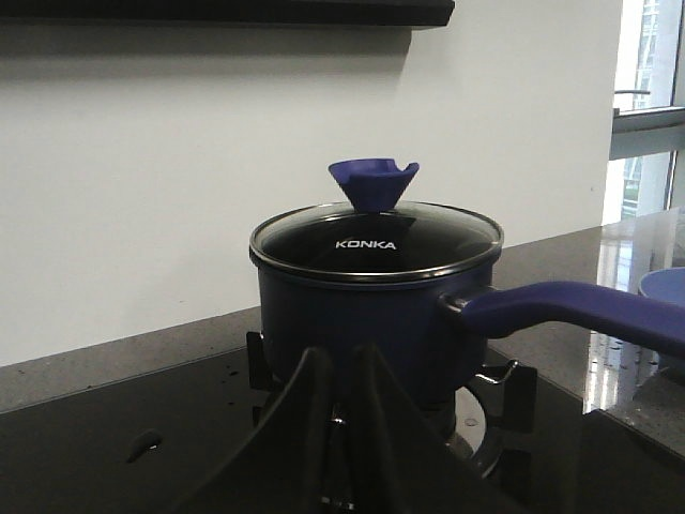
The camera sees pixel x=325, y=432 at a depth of 80 mm.
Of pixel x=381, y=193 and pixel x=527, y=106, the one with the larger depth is pixel x=527, y=106.
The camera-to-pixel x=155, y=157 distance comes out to 522 mm.
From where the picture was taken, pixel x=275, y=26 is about 520 mm away.
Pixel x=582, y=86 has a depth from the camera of 774 mm.
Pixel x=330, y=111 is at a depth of 598 mm.
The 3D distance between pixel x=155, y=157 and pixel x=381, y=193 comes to 282 mm.
